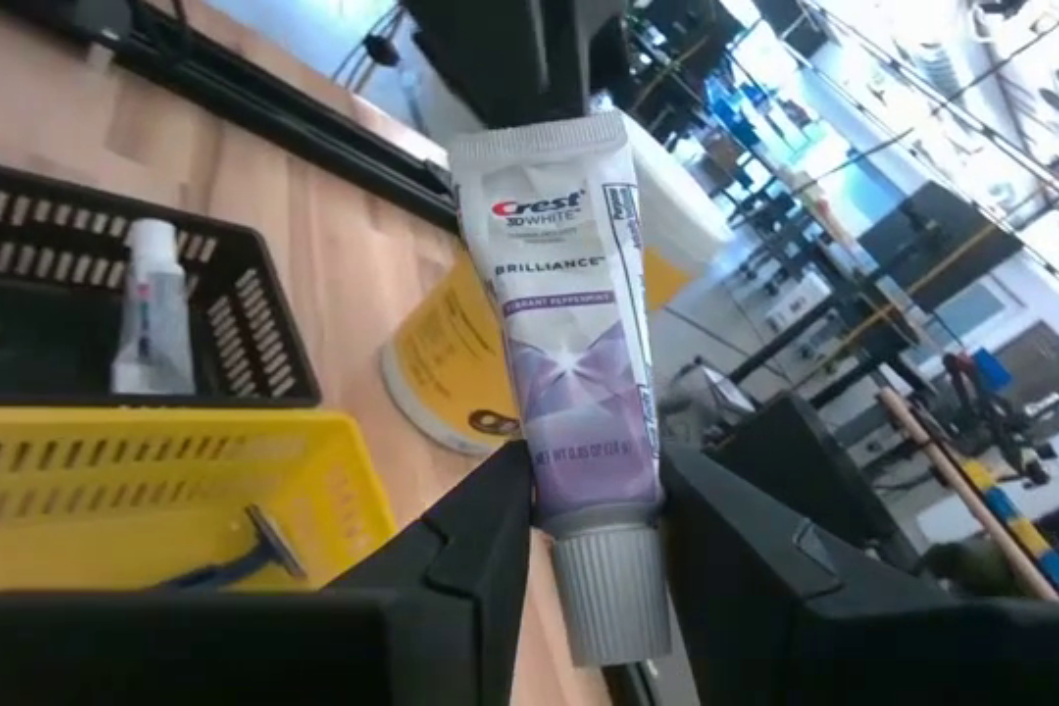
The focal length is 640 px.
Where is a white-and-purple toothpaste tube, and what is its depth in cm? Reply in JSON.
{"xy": [544, 175], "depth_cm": 10.8}
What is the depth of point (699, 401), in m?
3.152
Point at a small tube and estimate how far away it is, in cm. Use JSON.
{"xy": [151, 369], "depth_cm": 27.2}
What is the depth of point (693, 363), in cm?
358.1
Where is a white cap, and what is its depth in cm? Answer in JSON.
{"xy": [610, 559], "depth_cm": 9.1}
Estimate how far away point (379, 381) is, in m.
0.409
